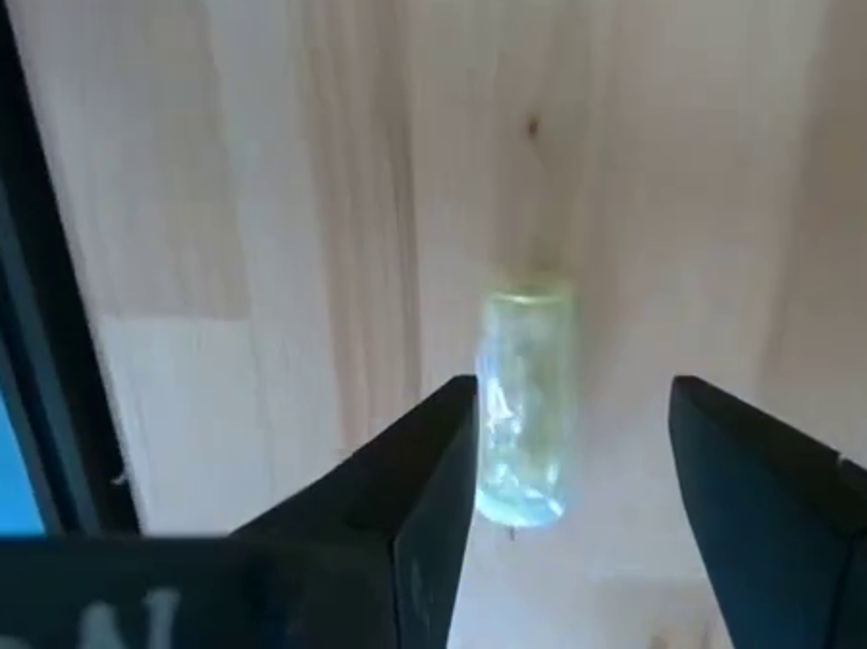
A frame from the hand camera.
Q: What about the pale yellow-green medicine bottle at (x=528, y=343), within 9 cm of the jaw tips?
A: Yes
